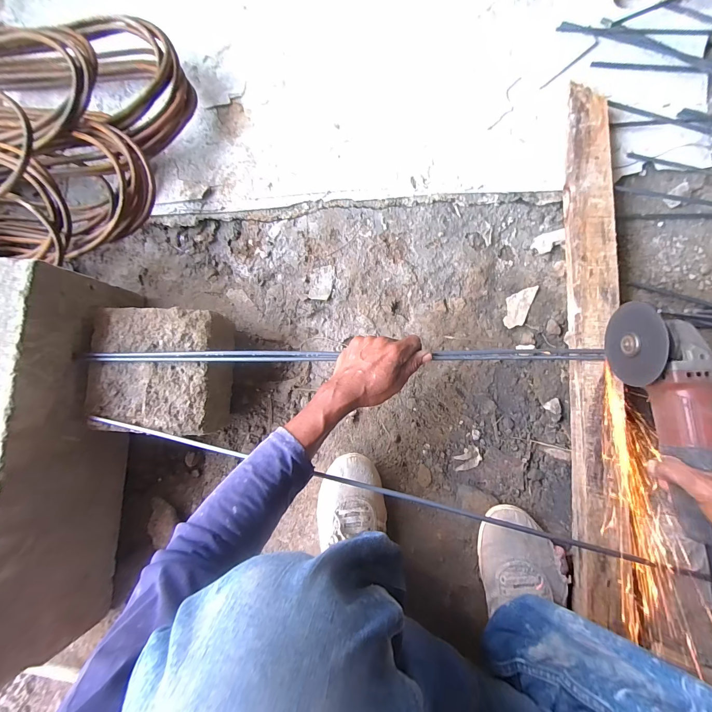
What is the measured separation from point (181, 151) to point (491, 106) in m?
0.584

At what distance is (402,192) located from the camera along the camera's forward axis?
1.852ft

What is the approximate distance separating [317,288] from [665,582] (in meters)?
0.640

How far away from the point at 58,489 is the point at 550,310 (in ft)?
2.777

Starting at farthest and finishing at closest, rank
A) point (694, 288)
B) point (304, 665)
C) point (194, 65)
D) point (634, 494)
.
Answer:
point (194, 65)
point (694, 288)
point (634, 494)
point (304, 665)

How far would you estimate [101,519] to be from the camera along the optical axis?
56.0 centimetres

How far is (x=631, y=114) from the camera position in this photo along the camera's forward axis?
21.05 inches

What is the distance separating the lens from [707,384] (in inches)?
13.81

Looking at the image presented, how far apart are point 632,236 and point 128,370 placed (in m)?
0.849

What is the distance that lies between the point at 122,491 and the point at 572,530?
745 millimetres

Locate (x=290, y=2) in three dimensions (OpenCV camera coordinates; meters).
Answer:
(-0.126, -0.682, 0.623)

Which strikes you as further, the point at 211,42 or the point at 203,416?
the point at 211,42

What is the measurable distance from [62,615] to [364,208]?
813 millimetres

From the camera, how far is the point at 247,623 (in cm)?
13.5

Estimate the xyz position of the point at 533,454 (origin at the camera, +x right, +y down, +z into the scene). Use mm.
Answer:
(285, 159, 519)

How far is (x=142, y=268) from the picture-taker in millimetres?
666

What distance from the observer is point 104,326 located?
51.8 cm

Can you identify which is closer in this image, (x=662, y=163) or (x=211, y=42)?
(x=662, y=163)

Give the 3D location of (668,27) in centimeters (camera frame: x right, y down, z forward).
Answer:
(51.2, -53.8, 52.9)

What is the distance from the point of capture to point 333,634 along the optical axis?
5.54 inches

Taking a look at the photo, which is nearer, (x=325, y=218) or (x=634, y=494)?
(x=634, y=494)

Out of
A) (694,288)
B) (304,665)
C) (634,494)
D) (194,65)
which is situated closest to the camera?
(304,665)

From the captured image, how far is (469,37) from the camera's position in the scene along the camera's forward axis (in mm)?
559
